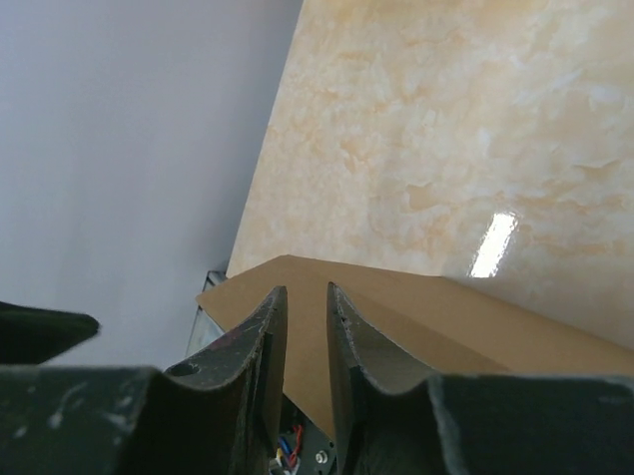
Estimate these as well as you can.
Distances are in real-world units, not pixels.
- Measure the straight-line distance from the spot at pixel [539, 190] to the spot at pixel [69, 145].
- 560 millimeters
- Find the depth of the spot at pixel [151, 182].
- 603 millimeters
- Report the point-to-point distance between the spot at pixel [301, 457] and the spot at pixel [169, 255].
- 386 millimeters
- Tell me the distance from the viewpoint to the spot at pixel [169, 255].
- 667 millimeters
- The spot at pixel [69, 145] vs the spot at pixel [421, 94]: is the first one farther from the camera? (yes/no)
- yes
